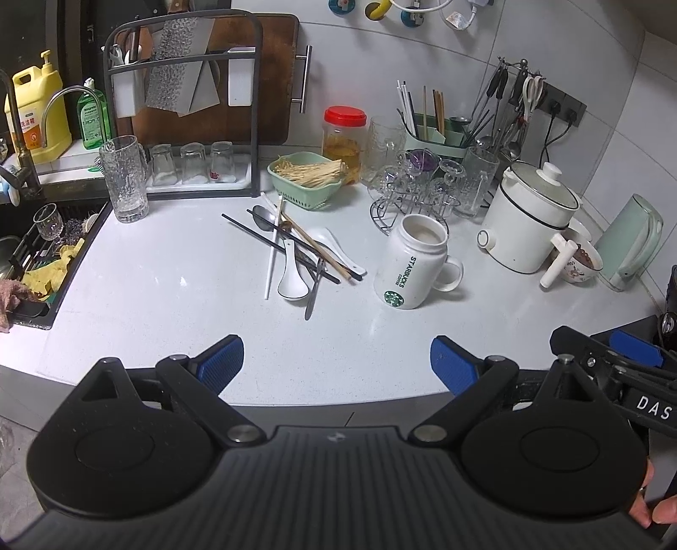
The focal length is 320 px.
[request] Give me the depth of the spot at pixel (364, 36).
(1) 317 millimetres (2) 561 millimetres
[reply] (2) 561 millimetres
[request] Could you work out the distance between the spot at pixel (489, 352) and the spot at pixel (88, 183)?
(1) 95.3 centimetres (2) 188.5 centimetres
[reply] (1) 95.3 centimetres
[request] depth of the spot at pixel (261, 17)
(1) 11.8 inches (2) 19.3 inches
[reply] (2) 19.3 inches
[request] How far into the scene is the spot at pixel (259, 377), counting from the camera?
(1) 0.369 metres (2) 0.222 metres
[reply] (1) 0.369 metres
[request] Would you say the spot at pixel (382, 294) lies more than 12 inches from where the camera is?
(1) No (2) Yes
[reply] (2) Yes
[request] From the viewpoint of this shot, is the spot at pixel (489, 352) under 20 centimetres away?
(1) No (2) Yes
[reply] (1) No
